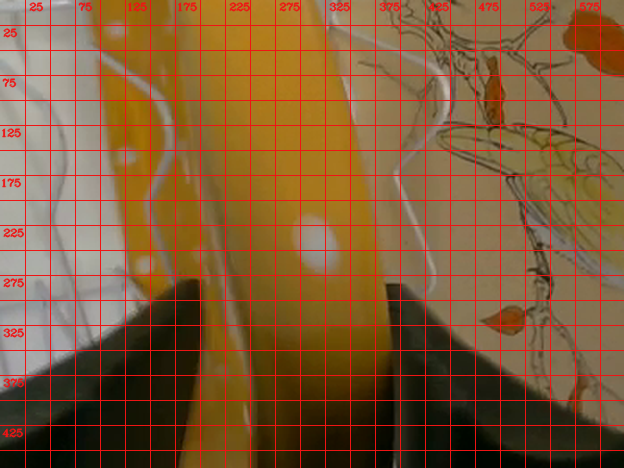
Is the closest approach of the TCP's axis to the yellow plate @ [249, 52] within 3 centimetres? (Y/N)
N
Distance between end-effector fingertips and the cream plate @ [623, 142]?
about 9.9 centimetres
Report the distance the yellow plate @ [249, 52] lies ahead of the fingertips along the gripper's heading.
about 1.3 centimetres
